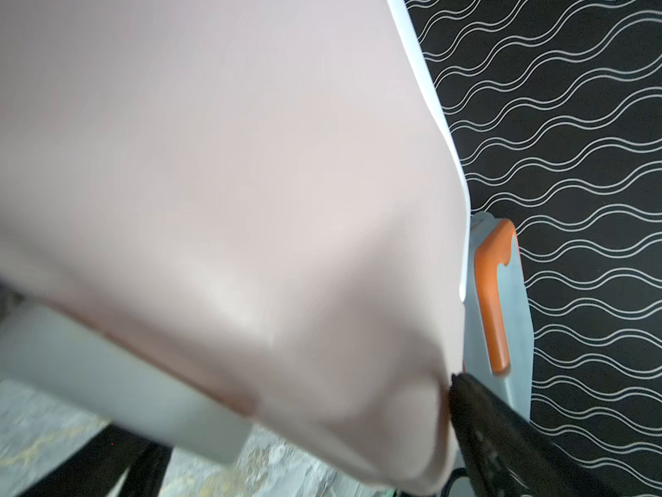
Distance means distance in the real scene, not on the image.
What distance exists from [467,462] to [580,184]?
452 mm

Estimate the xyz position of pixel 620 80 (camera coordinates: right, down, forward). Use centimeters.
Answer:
(35.8, -19.6, 35.1)

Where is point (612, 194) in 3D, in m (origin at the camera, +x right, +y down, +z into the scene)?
(0.371, -0.067, 0.380)

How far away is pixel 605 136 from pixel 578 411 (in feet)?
1.281

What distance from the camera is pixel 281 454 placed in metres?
0.230

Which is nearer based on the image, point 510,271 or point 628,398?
point 510,271

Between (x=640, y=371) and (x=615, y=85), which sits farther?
(x=640, y=371)

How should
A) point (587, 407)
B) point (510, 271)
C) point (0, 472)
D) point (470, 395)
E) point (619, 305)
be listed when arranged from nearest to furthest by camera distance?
point (470, 395), point (0, 472), point (510, 271), point (619, 305), point (587, 407)

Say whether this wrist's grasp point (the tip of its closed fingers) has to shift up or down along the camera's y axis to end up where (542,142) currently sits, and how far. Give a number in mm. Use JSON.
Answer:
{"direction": "up", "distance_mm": 190}

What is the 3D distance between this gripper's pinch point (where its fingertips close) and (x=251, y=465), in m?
0.159

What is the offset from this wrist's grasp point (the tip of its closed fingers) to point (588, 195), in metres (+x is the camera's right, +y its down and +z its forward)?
(0.357, -0.115, 0.296)

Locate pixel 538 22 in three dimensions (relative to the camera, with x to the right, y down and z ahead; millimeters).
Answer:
(285, -290, 379)

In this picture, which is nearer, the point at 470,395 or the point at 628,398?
the point at 470,395

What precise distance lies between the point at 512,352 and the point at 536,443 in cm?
17.2

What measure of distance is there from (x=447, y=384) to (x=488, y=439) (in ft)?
0.080

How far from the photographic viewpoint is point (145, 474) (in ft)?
0.262

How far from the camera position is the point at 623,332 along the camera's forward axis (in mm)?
410

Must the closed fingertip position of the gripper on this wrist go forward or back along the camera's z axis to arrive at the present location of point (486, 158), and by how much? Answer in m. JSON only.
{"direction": "forward", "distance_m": 0.355}

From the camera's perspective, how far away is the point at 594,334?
0.429m

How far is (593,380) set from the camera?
17.56 inches

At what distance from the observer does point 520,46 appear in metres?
0.397

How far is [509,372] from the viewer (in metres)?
0.203

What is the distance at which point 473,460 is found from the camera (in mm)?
88

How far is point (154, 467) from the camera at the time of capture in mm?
82

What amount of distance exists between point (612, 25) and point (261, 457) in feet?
1.909

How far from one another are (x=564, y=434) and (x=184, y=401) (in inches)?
25.32

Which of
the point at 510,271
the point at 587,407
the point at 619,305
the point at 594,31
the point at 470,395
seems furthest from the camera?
the point at 587,407
